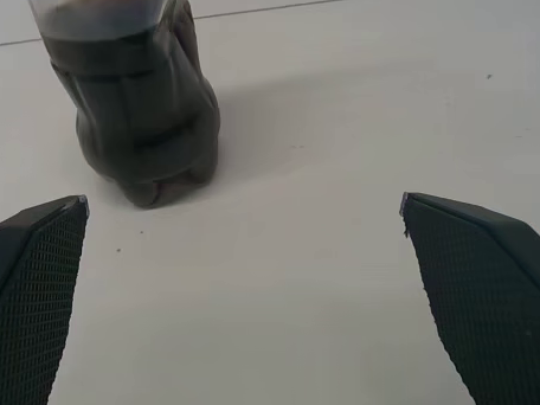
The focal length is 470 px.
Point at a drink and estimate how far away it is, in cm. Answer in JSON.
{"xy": [147, 123], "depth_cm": 16.1}
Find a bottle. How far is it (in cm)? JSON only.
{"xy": [127, 94], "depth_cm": 15.2}
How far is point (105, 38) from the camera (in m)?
0.139
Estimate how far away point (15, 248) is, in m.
0.071
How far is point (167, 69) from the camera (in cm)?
15.3
